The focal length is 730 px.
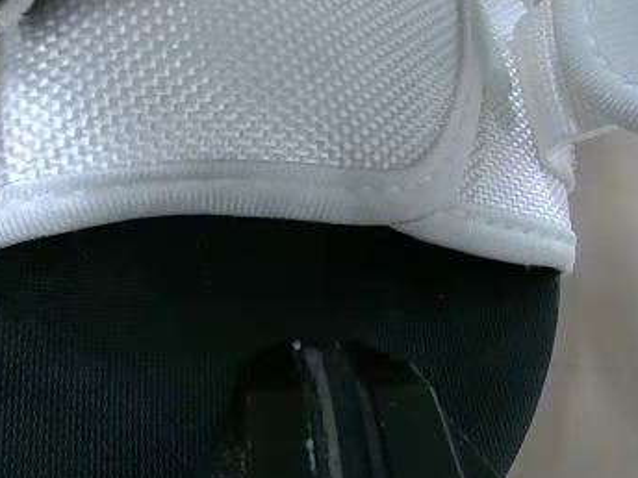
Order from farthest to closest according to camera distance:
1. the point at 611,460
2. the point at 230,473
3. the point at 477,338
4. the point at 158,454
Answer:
the point at 611,460
the point at 477,338
the point at 158,454
the point at 230,473

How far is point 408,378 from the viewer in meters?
0.073

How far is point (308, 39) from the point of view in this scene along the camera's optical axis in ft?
0.295

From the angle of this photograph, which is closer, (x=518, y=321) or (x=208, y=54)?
(x=208, y=54)

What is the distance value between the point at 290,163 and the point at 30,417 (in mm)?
42

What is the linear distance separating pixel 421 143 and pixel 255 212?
1.09 inches

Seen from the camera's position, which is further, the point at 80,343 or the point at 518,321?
the point at 518,321

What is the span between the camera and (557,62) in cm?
12.1

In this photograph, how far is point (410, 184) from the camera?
9.4 centimetres

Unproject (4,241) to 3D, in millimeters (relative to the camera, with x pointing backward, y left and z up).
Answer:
(-77, 34, 0)

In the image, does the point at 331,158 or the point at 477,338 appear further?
the point at 477,338

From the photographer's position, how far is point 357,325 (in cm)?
10.3

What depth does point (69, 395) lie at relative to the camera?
0.083 m

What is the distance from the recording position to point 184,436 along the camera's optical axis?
0.086 meters

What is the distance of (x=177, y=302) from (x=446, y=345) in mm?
43

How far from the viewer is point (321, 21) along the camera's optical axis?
92 mm

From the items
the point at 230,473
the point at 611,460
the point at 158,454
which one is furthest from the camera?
the point at 611,460

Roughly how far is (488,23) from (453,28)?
0.043 ft

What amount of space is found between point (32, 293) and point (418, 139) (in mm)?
52

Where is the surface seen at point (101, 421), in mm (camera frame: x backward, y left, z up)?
(-84, 26, -22)

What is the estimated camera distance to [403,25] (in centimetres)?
10.2

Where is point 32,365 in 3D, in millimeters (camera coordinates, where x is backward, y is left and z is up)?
(-83, 34, -15)
